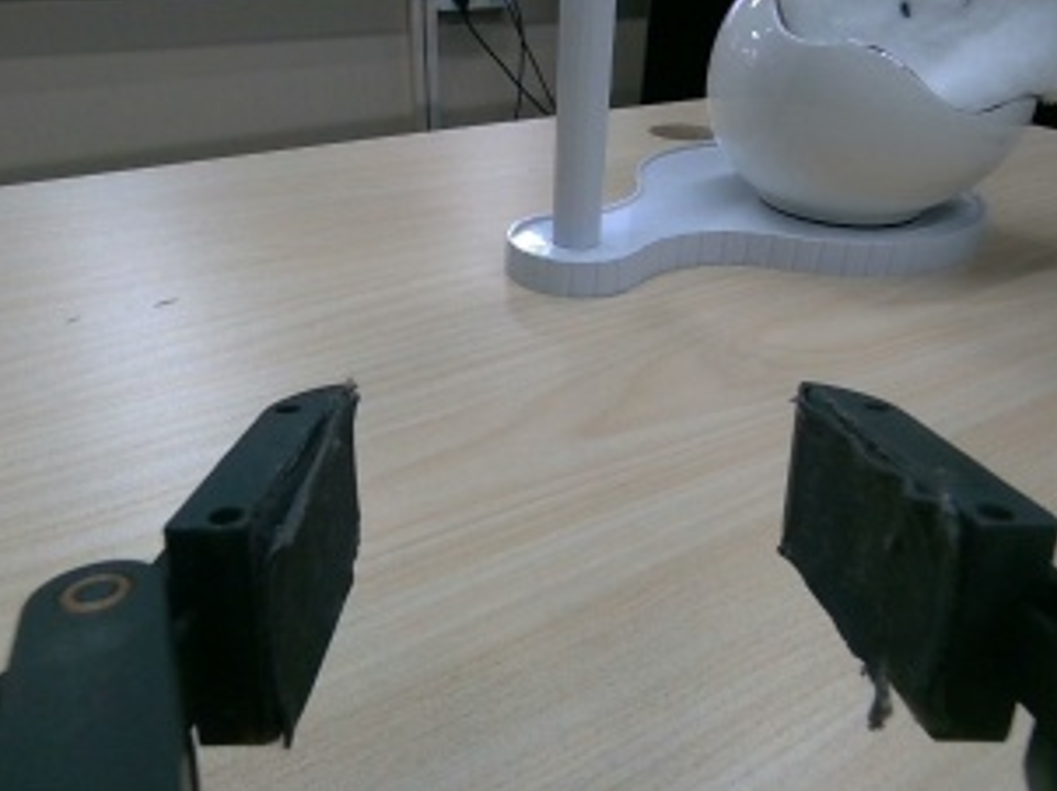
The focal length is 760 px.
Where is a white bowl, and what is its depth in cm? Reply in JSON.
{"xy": [841, 138], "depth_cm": 29.5}
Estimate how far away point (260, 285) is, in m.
0.30
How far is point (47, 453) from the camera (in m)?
0.21
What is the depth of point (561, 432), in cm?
22.3
